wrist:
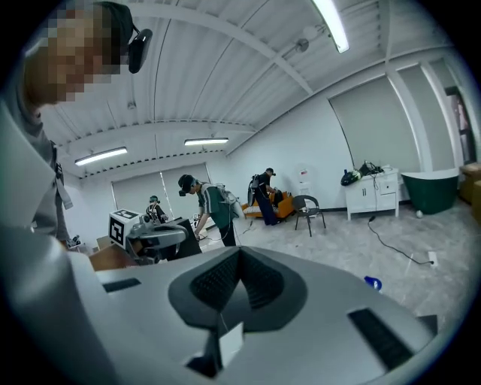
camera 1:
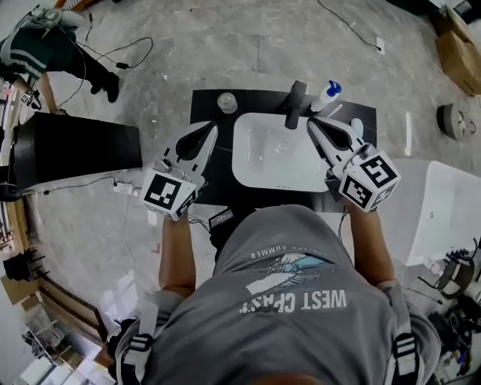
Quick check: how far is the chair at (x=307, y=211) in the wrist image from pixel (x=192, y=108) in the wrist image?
From the chair at (x=307, y=211) in the wrist image to pixel (x=192, y=108) in the wrist image it is 2.87 m.
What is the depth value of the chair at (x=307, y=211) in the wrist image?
The range from the camera to the chair at (x=307, y=211) in the wrist image is 1.93 m.
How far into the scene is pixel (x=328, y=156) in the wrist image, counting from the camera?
The depth of pixel (x=328, y=156) in the wrist image is 2.04 m.
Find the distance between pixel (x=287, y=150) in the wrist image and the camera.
Along the camera's viewing axis, pixel (x=287, y=150) in the wrist image is 2.75 m out.
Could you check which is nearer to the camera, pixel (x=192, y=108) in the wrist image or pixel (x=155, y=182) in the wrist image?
Between pixel (x=192, y=108) in the wrist image and pixel (x=155, y=182) in the wrist image, the lens is nearest to pixel (x=192, y=108) in the wrist image.
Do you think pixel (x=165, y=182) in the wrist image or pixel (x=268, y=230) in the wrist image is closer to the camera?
Looking at pixel (x=165, y=182) in the wrist image and pixel (x=268, y=230) in the wrist image, what sits nearer the lens is pixel (x=268, y=230) in the wrist image.
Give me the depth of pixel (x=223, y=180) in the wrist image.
The estimated depth of pixel (x=223, y=180) in the wrist image from the camera is 4.60 m.
